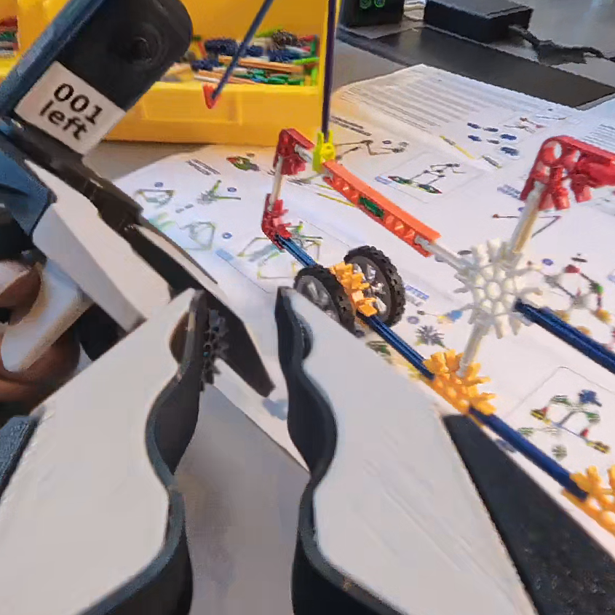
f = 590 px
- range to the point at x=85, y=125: 26.8 centimetres
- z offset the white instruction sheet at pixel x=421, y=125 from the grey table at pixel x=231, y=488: 28.1 centimetres
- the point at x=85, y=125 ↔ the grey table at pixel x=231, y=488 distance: 17.7 centimetres
